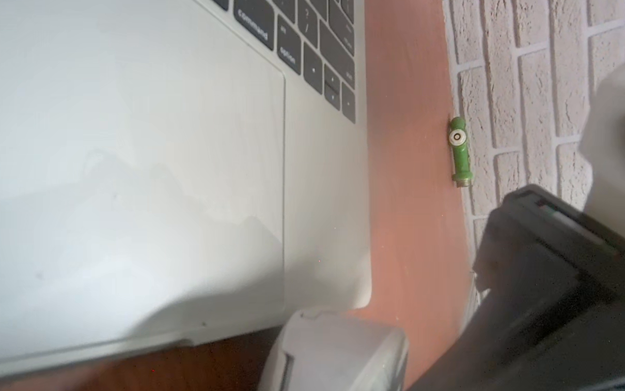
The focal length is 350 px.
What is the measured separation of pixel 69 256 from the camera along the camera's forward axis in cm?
6.9

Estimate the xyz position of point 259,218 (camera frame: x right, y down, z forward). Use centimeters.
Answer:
(-1.9, 0.8, 12.2)

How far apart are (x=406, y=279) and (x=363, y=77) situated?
0.151m

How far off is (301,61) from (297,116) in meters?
0.024

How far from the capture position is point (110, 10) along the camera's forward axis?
8.2 cm

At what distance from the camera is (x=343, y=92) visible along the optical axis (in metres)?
0.192

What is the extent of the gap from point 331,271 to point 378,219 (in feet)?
0.260

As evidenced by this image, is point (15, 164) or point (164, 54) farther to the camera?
point (164, 54)

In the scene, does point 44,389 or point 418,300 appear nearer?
point 44,389

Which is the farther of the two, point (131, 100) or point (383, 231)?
point (383, 231)

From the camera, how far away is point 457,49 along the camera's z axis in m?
0.616

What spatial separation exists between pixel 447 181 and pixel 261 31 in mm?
417

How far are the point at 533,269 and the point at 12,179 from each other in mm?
153

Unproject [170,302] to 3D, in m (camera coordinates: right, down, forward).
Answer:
(-0.037, 0.026, 0.088)

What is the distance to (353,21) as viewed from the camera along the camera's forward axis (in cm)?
21.2

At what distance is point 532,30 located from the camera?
0.564m

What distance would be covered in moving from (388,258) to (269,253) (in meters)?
0.139

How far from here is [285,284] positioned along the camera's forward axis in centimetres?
13.1

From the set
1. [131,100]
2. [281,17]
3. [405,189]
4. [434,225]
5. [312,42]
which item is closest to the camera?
[131,100]

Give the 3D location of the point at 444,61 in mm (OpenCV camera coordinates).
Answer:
(198, -187, 541)

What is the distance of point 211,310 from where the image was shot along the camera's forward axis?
0.100 metres

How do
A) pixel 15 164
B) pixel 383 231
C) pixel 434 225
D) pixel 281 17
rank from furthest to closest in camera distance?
pixel 434 225
pixel 383 231
pixel 281 17
pixel 15 164

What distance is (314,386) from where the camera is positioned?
0.256ft
